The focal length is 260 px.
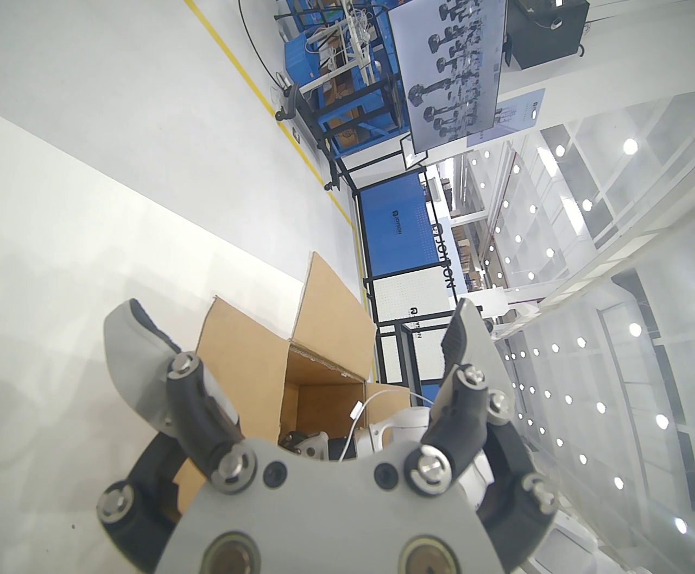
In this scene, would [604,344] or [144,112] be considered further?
[604,344]

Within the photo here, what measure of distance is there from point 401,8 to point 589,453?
255.18 inches

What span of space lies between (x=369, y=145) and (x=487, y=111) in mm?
1234

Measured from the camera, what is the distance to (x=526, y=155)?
13.568 feet

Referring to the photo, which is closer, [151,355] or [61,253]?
[151,355]

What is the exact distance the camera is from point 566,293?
3.899 m

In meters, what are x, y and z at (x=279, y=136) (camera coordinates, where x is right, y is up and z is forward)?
(-0.432, 1.278, 2.108)

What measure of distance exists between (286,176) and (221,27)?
104.3cm

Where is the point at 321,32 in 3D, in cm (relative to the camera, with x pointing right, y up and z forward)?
(-11.2, 274.6, 260.3)

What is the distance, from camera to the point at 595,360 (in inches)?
151.58

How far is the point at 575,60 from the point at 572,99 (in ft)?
1.223

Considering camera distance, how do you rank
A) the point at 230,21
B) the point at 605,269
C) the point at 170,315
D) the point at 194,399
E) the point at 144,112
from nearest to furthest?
the point at 194,399, the point at 170,315, the point at 144,112, the point at 230,21, the point at 605,269

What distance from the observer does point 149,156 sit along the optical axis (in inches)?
40.58

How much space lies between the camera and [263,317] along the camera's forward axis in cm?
50.9

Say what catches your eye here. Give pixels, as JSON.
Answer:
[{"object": "box", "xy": [245, 347]}]

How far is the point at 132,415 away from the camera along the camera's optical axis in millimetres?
269

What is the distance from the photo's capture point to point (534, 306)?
4423 millimetres

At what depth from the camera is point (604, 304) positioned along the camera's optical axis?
3664 millimetres
